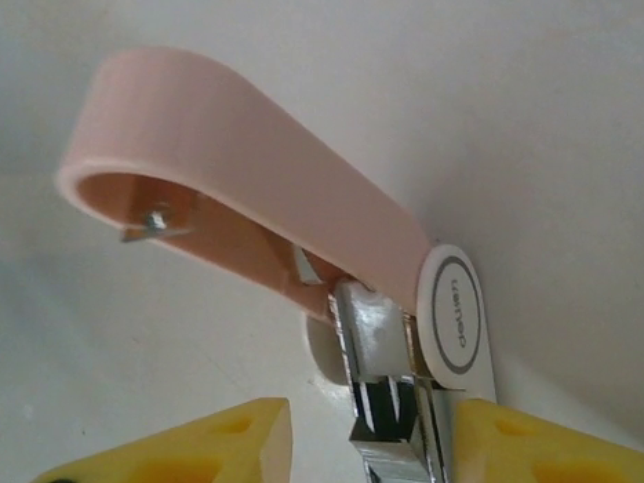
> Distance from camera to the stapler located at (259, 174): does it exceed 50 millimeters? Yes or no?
yes
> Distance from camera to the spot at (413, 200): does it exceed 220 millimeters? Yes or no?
no
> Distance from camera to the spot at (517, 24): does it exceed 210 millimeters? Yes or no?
no
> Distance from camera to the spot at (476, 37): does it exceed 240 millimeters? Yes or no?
no
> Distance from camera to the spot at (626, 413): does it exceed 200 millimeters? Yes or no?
no
